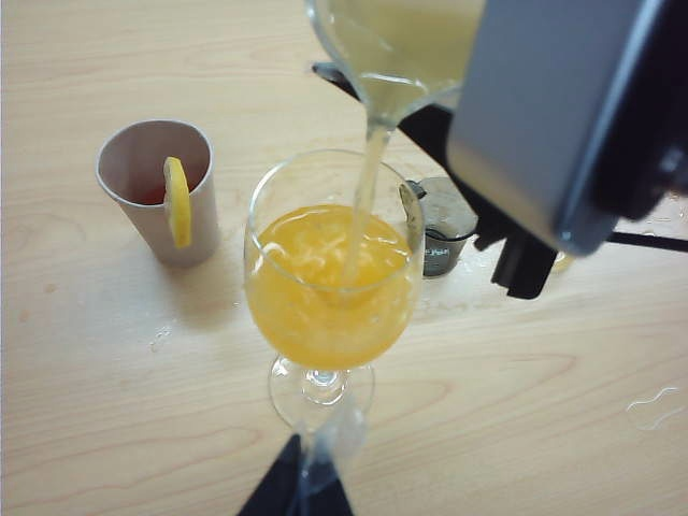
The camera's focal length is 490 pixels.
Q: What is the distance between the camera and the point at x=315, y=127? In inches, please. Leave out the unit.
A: 18.6
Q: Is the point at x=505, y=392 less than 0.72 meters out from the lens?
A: yes
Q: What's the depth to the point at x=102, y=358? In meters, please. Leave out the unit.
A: 0.340
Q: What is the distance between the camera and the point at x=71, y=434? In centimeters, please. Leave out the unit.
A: 31.3
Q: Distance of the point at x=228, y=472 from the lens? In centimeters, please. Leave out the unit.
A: 30.9
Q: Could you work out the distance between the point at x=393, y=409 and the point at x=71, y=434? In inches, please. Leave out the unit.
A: 8.3
